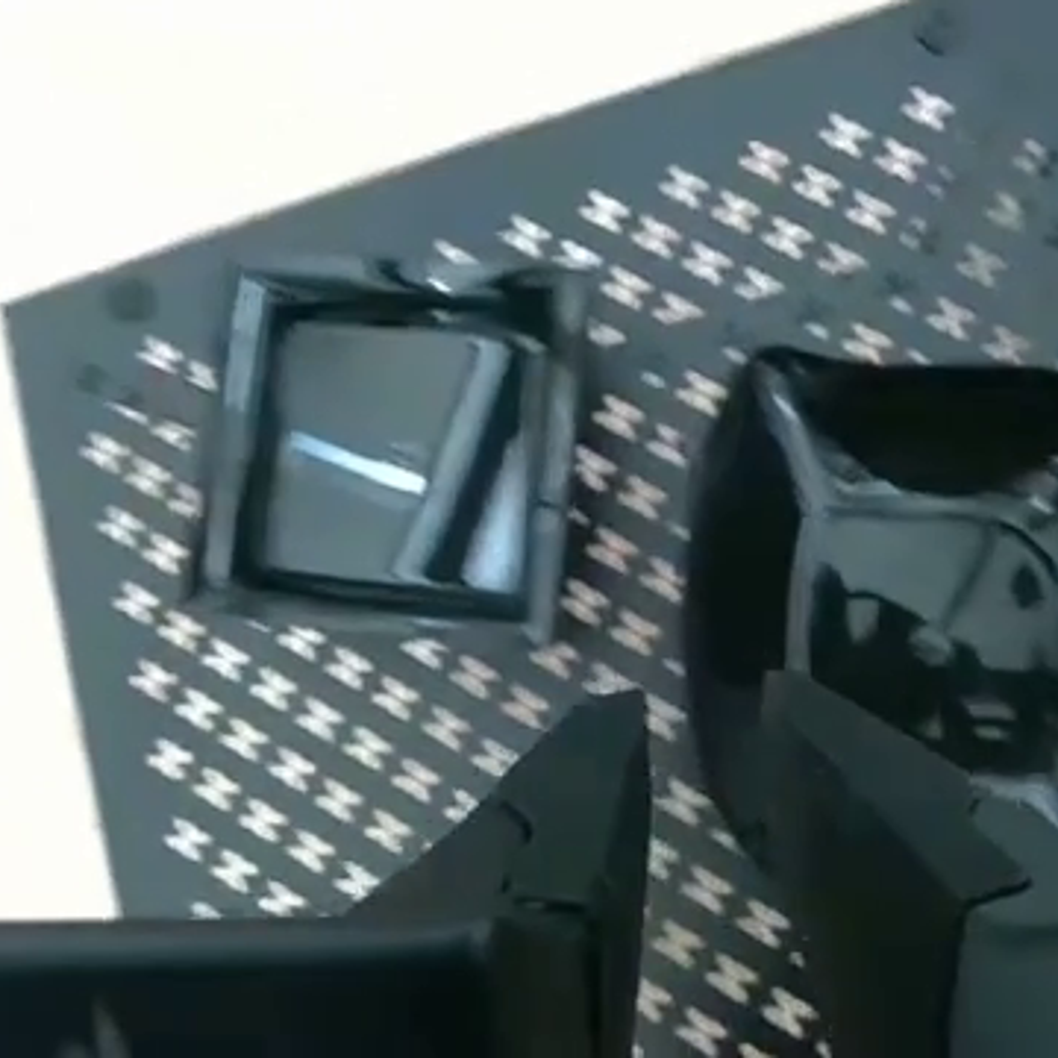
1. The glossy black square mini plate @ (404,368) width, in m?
Something like 0.062 m.
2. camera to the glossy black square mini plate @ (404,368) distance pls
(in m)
0.165 m from the camera.
